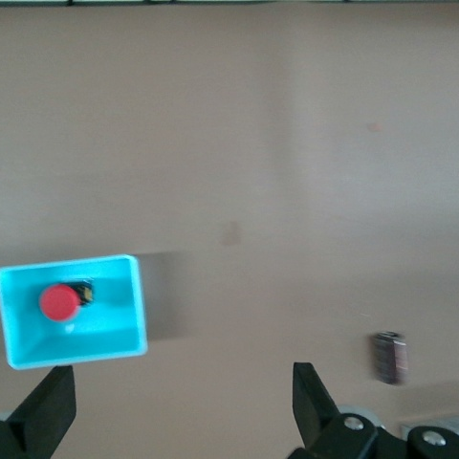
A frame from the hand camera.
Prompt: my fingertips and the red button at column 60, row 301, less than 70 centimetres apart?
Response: Yep

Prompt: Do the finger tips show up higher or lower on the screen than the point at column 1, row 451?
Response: Higher

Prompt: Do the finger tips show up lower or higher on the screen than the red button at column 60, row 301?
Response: Lower

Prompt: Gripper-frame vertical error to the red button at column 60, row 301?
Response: Down by 3.2 centimetres

